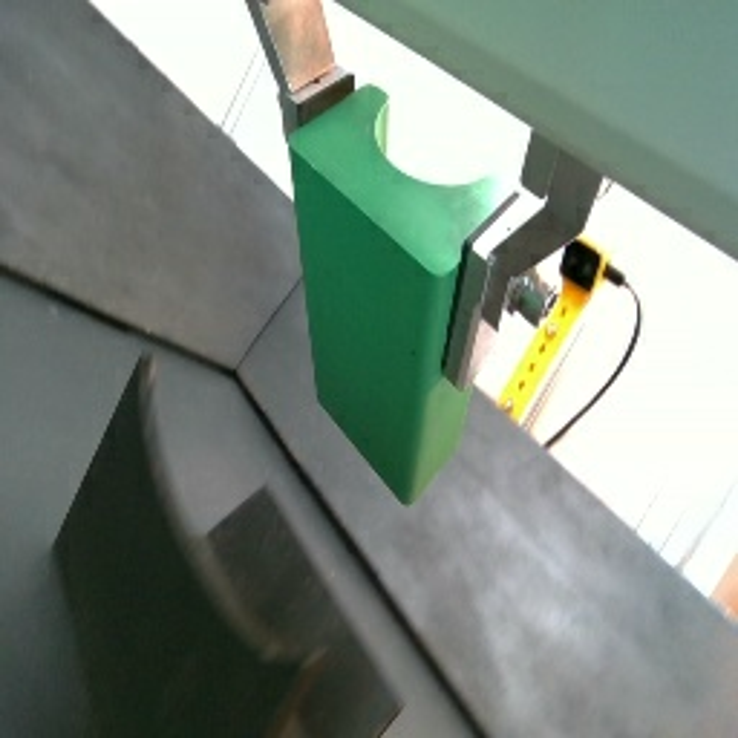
Q: Which one is closer to the lens, point 113,624 or point 223,209, in this image?
A: Point 113,624.
Q: How far off is point 113,624 from point 223,209?
A: 395 mm.
Q: For this image, determine the depth of point 479,185.
A: 119 mm.
Q: Which is at a greater distance from the camera, point 436,534 or point 214,116?
A: Point 214,116.
Q: Check whether the distance from the camera to point 681,517 exceeds 300 mm.
A: Yes.
Q: Give the depth of point 113,309 relative to the camera.
A: 380 mm.
